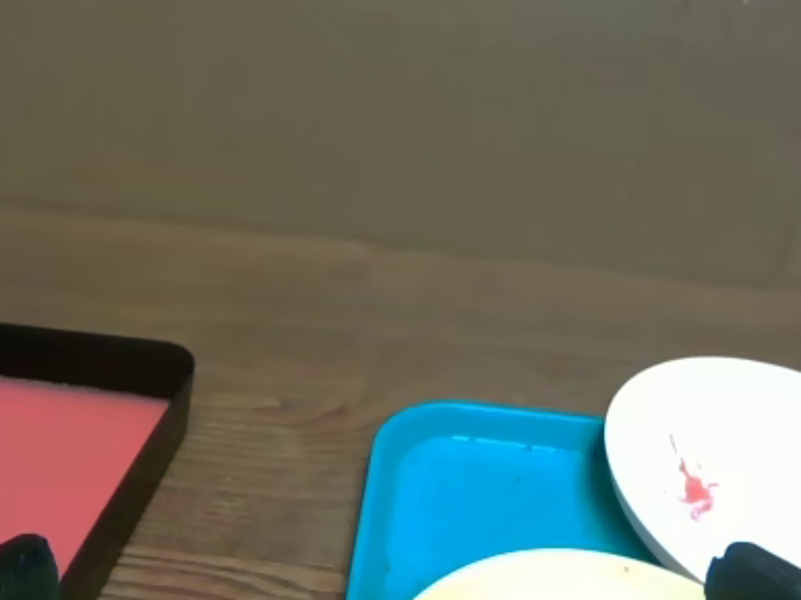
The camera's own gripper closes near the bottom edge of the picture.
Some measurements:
1. Is the tray at (487,481) on the gripper's right or left side?
Right.
2. How far in front of the tool tip does the tray at (487,481) sit along the tool axis, ignoring sideways offset?
21.1 centimeters.
